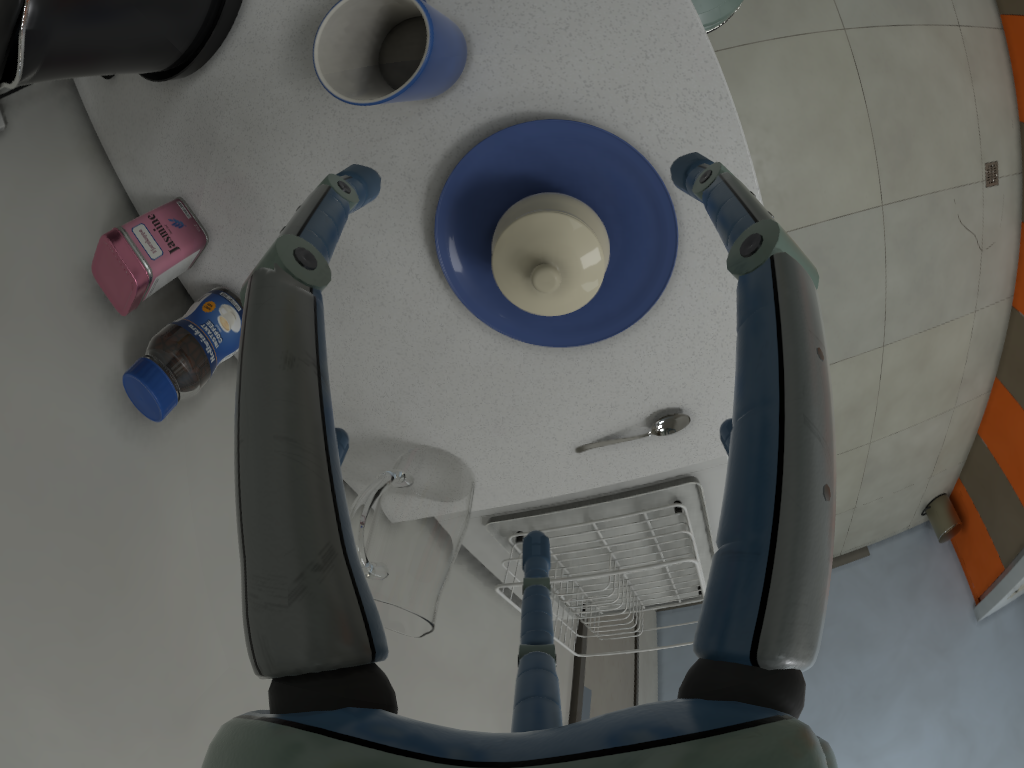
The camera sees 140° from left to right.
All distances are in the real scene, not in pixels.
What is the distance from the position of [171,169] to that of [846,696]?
3394mm

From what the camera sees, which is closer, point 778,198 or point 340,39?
point 340,39

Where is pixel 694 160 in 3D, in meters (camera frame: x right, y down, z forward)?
(0.059, -0.072, 0.113)

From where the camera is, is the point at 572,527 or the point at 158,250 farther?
the point at 572,527

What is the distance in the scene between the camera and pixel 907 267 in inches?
39.94

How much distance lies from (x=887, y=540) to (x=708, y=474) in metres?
2.939

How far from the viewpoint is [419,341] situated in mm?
422

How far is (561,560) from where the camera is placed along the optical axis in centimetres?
72.1

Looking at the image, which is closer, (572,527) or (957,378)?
(572,527)

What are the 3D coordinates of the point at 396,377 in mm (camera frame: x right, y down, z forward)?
(-129, -7, 457)

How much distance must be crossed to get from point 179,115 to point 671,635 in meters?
3.298

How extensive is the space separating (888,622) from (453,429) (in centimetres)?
309.8

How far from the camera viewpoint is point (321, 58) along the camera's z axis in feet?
0.611

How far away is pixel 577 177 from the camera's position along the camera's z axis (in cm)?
29.7

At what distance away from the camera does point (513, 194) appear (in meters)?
0.313

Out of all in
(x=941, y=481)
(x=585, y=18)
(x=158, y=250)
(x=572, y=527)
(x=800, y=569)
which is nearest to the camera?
(x=800, y=569)

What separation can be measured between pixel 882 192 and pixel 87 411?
1897mm

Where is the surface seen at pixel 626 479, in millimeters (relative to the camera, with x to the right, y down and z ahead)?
(145, 121, 509)

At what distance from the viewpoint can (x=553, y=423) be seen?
0.466 meters

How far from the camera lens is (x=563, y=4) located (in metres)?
0.216

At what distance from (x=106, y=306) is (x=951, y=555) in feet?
12.894

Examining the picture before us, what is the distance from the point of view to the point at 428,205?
1.092 feet

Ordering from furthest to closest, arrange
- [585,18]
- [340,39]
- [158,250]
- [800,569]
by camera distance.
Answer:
[158,250]
[585,18]
[340,39]
[800,569]
